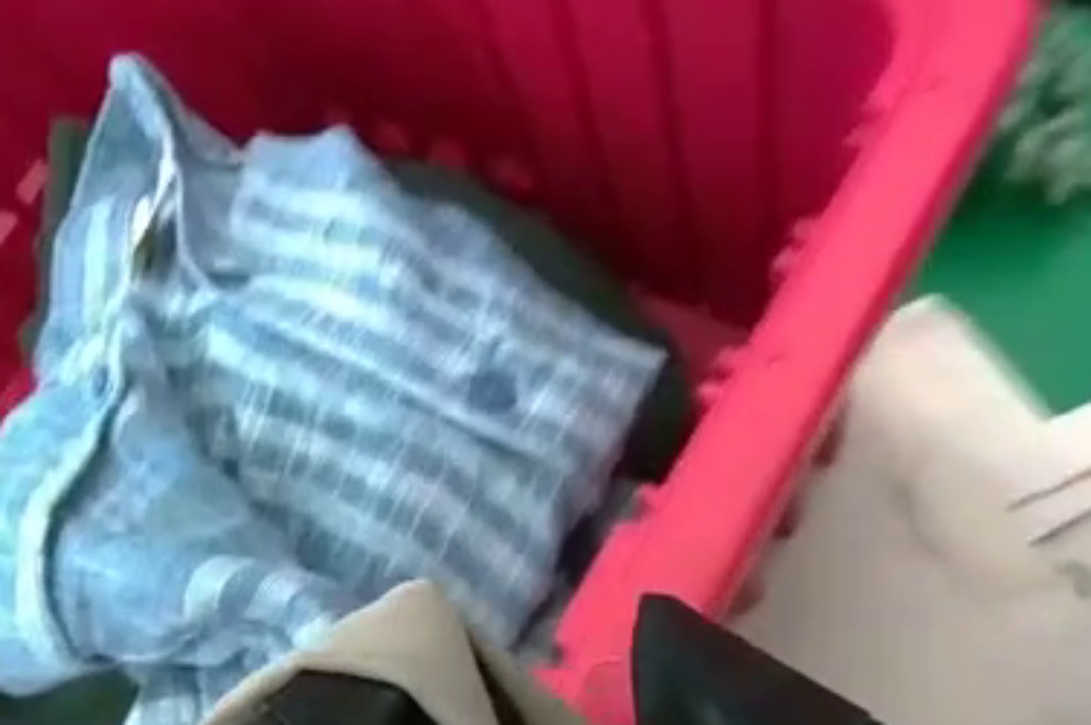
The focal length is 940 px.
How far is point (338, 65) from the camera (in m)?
0.388
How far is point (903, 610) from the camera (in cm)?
33.4
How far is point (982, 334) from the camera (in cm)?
36.3
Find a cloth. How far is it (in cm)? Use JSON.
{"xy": [317, 427], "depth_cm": 26.8}
